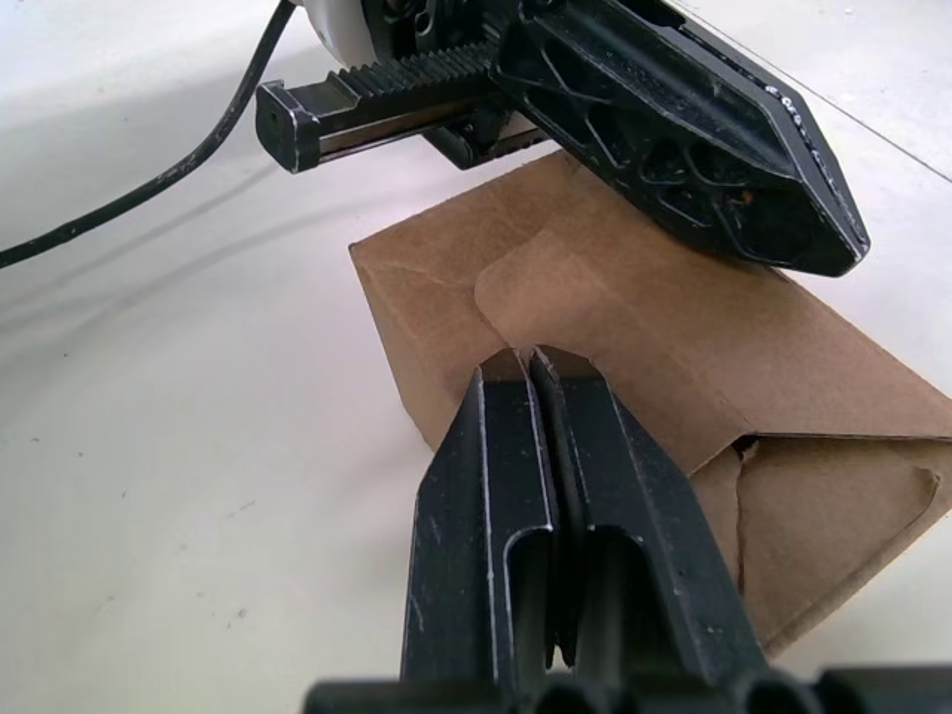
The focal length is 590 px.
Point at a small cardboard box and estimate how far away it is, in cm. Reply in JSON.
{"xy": [808, 439], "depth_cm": 9.5}
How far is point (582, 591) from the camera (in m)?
0.063
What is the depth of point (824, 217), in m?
0.090
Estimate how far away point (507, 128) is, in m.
0.129
